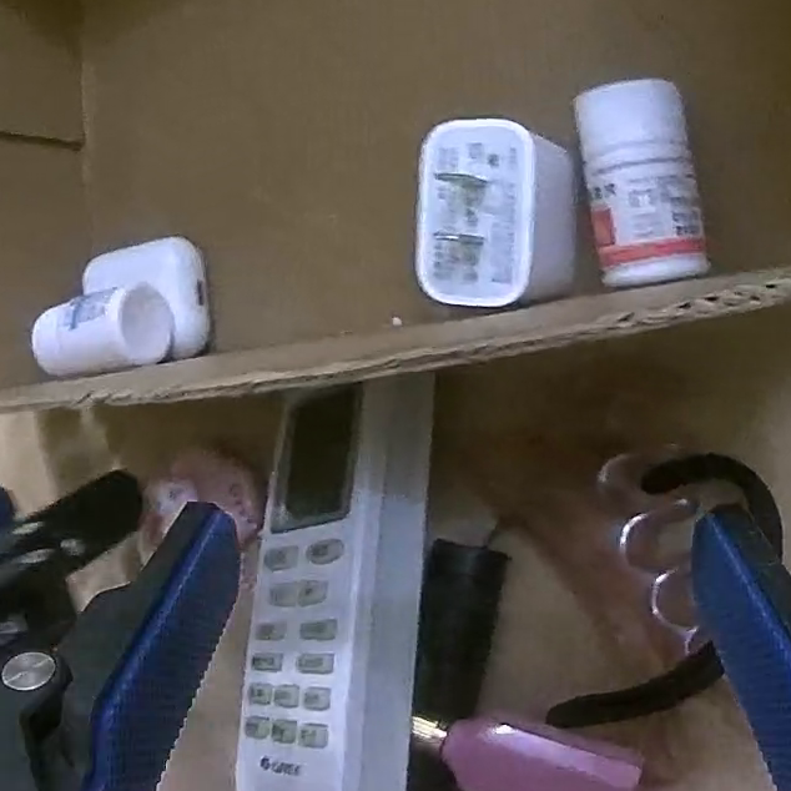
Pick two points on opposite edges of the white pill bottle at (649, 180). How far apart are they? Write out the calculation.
Real span ≈ 2.7 cm
Edges: (585, 191), (696, 173)
Span in the image = √((696 - 585)² + (191 - 173)²) = 112 px
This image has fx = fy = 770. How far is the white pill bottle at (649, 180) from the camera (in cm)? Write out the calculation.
Distance = focal length · real span / span in the image = 770 · 2.7 / 112 = 18.6 cm
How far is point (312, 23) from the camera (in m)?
0.23
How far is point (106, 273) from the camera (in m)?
0.25
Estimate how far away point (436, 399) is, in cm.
20.3
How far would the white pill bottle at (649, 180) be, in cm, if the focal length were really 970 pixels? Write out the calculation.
Distance = focal length · real span / span in the image = 970 · 2.7 / 112 = 23.4 cm
